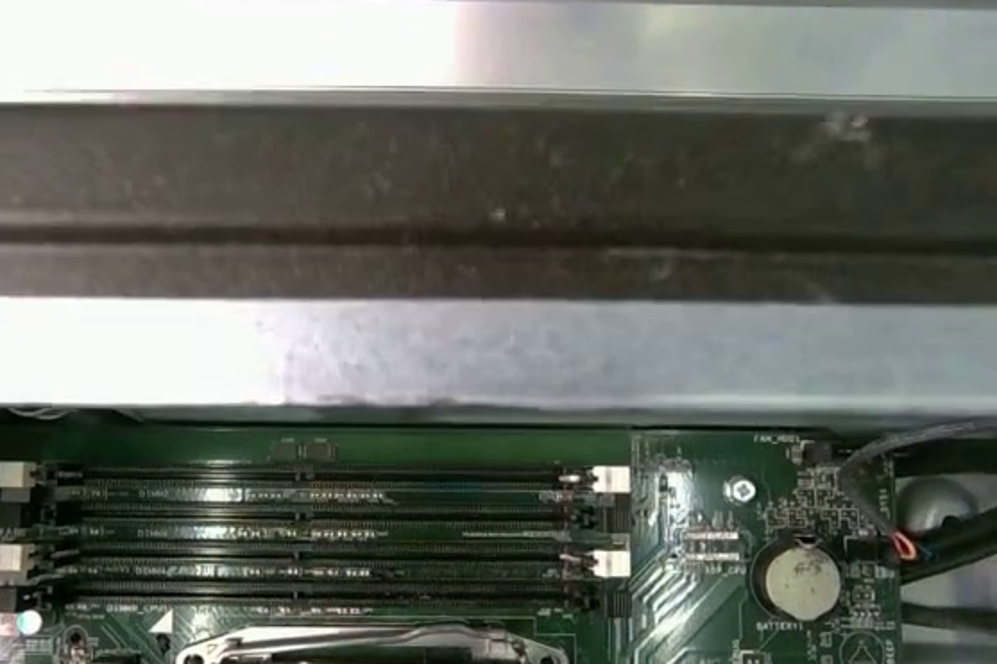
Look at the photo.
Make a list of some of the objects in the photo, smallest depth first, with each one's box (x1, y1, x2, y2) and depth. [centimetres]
- cylindrical capacitor: [14, 609, 54, 637], 17.9 cm
- black cable: [900, 508, 997, 583], 20.0 cm
- black cable: [902, 603, 997, 635], 20.5 cm

